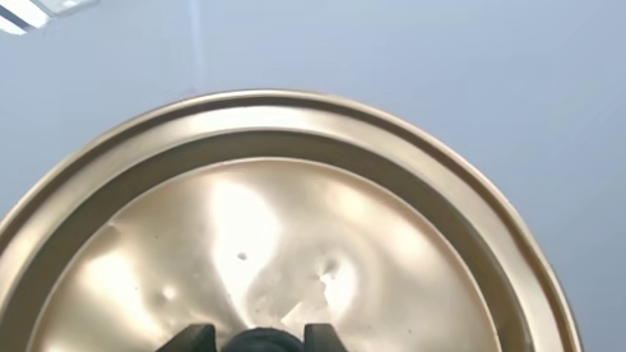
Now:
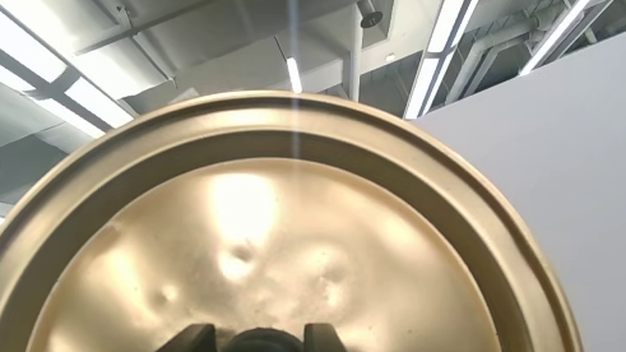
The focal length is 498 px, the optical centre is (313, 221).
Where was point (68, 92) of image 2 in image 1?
out of view
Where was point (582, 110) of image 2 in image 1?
out of view
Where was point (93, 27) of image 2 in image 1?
out of view
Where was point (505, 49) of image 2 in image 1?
out of view
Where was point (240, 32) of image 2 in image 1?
out of view
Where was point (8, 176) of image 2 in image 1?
out of view
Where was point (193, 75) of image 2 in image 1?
out of view
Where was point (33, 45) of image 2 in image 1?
out of view
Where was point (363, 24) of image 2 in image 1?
out of view
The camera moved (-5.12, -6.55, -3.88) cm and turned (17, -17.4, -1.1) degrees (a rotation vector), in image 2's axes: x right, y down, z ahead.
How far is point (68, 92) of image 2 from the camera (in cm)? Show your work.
Same point in image 1: out of view, so can't triangulate
Estimated depth: about 140.0 cm
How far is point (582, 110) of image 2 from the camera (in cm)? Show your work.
Same point in image 1: out of view, so can't triangulate
Estimated depth: about 49.9 cm
